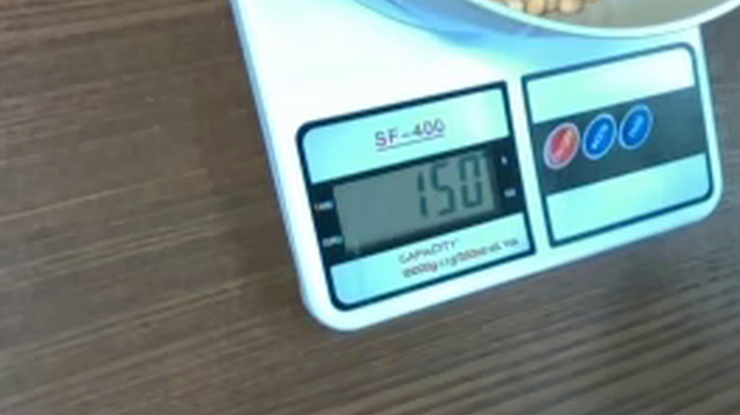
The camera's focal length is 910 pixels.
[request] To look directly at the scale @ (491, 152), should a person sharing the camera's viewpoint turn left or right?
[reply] right
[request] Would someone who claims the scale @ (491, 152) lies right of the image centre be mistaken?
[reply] no
